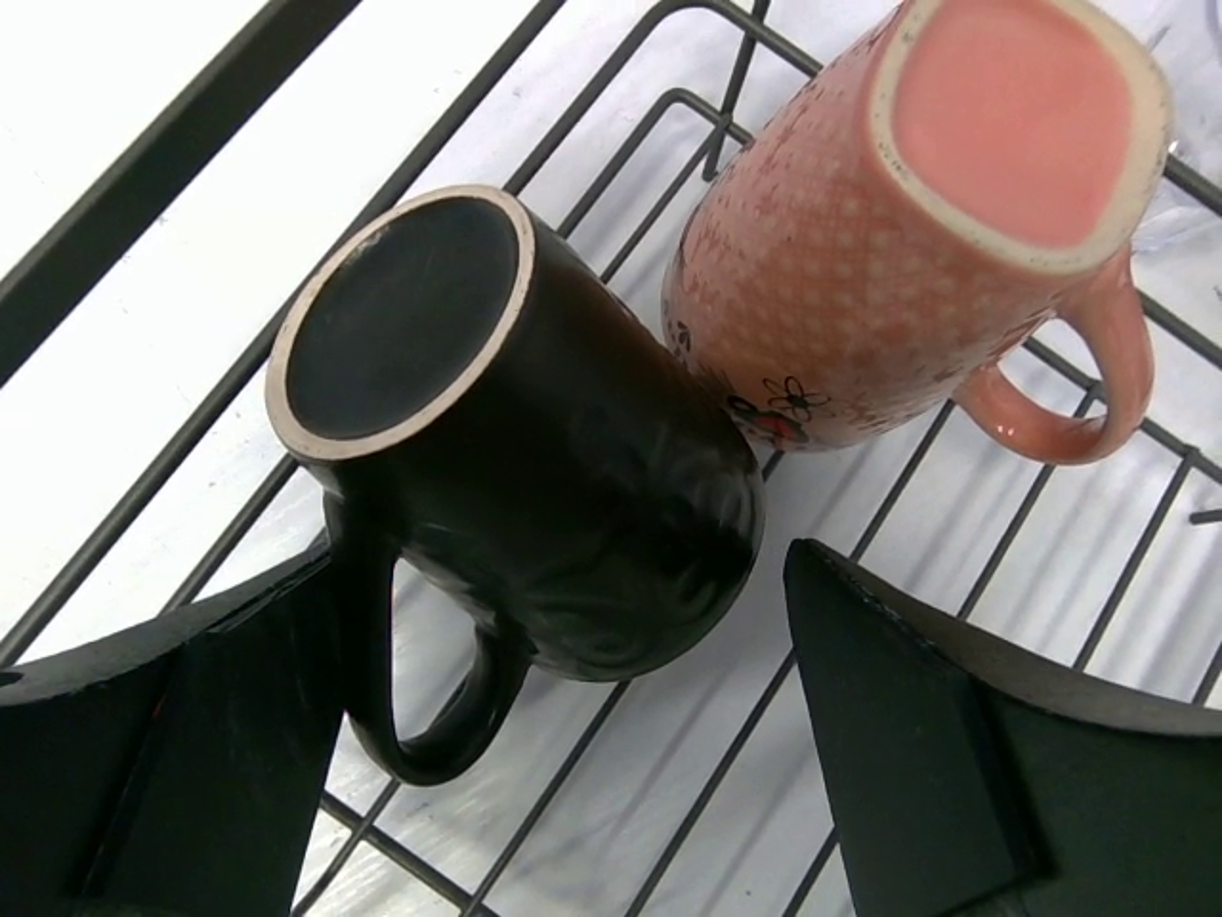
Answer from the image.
If an outpainting tool extended the scene outward past the dark brown mug located at (516, 440), away from the pink mug located at (917, 230), which border would grow, right or left?
[A] right
[B] left
[B] left
If the gripper drifted off the dark brown mug located at (516, 440) and ended up over the pink mug located at (917, 230), which way did it drift, right or left?
[A] left
[B] right
[B] right
